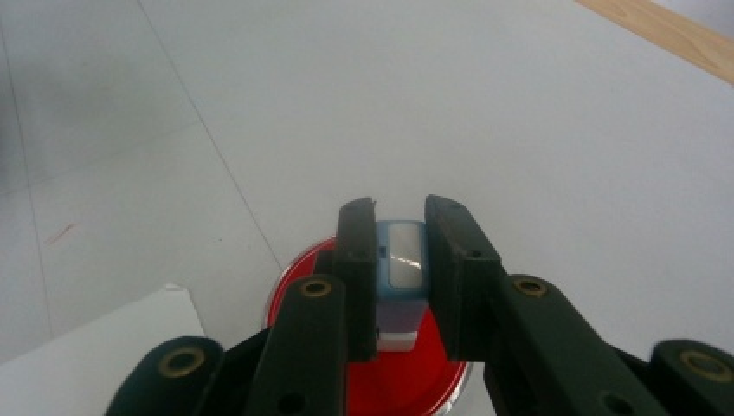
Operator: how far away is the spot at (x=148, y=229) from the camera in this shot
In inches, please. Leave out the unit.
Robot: 7.1
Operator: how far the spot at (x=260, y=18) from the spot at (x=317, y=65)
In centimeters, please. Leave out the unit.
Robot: 7.3
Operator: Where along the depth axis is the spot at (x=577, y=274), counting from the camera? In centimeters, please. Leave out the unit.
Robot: 16.7
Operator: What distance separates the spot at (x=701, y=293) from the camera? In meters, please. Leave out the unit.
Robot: 0.163
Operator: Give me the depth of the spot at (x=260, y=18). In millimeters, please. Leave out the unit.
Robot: 281
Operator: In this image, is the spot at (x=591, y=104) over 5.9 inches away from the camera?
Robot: Yep
